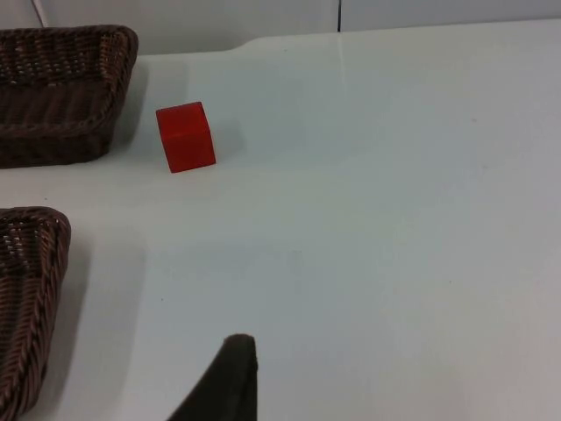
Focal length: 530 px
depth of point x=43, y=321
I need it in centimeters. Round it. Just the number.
39

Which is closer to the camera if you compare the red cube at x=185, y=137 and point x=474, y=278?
point x=474, y=278

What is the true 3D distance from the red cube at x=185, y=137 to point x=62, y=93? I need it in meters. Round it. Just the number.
0.21

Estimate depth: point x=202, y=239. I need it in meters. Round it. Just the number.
0.51

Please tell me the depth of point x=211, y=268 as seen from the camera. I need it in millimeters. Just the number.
483

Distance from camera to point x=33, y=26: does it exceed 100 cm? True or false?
False

